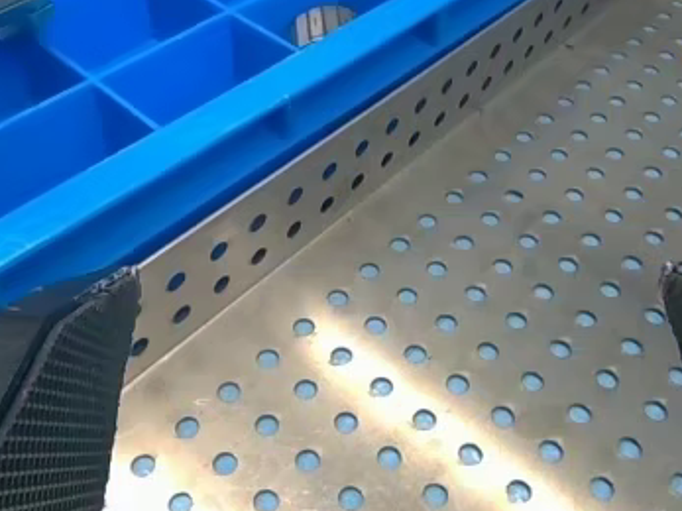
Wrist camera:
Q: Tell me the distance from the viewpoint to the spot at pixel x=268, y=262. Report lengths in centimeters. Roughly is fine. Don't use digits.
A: Twenty-five centimetres
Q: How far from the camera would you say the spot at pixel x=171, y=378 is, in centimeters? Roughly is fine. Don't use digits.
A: Twenty-three centimetres
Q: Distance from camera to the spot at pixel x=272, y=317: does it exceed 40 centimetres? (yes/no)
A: No
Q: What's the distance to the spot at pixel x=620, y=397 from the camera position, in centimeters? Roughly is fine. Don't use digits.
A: Twenty-three centimetres
